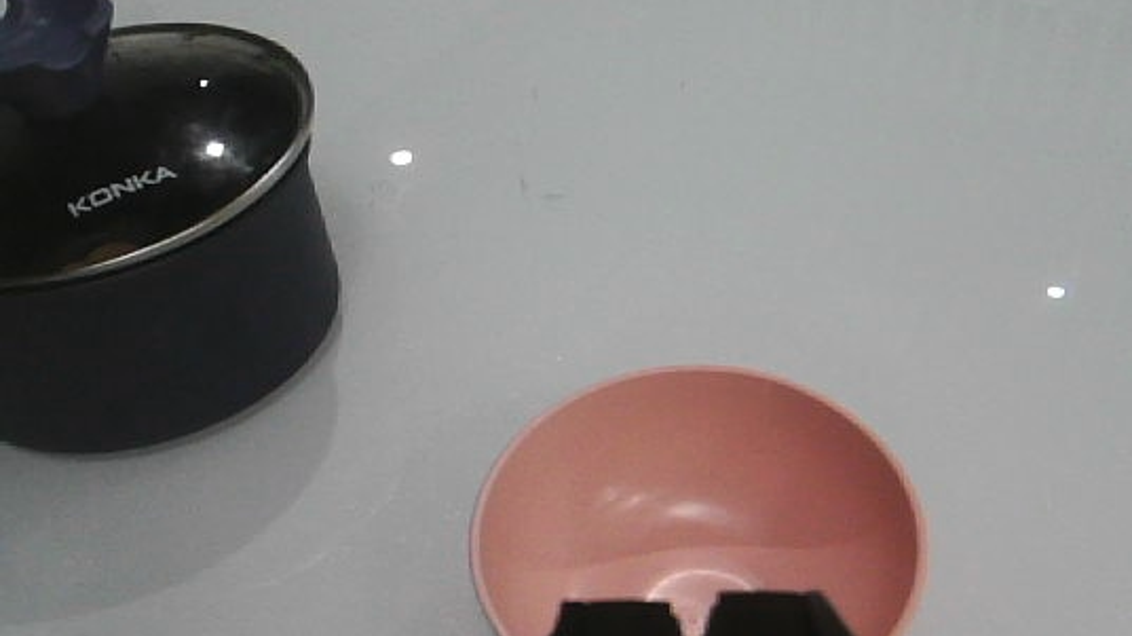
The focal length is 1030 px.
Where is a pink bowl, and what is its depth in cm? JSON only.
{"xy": [678, 484], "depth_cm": 39.5}
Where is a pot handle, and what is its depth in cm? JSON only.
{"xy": [53, 26], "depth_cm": 38.5}
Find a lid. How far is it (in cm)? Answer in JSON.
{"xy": [142, 132], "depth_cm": 40.6}
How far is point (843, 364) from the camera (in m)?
0.454
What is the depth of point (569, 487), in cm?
38.0
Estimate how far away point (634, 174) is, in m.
0.560
